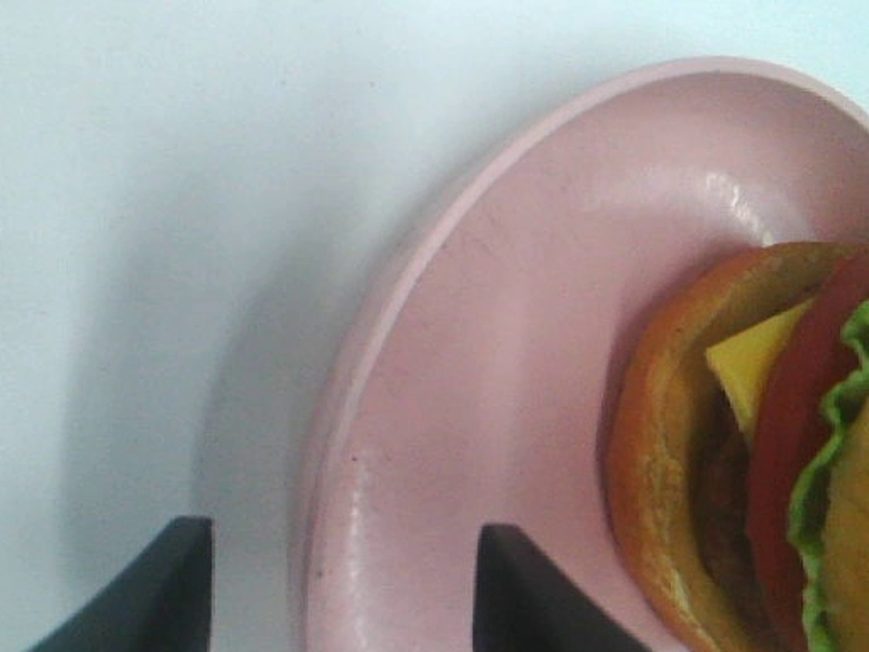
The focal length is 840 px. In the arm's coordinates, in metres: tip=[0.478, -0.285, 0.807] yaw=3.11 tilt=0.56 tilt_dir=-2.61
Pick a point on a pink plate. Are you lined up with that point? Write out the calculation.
Pink plate: pixel (490, 412)
Where the gripper would land: (241, 512)
Error right in the picture ≈ 0.053 m
Error up in the picture ≈ 0.017 m
Picture right, in the arm's axes = (cos(yaw), sin(yaw)) = (cos(3.11), sin(3.11)) = (-1.000, 0.032)
Picture up, in the arm's axes = (-sin(yaw), cos(yaw)) = (-0.032, -1.000)
Move = error right * picture right + error up * picture up = 0.053 * (-1.000, 0.032) + 0.017 * (-0.032, -1.000) = (-0.054, -0.015) m
New position = tip + move = (0.478, -0.285) + (-0.054, -0.015) = (0.424, -0.300) m
Length of the move = sqrt((-0.054)^2 + (-0.015)^2) = 0.056 m
Lined up (within 0.02 m)? 0.056 >= 0.02, so no
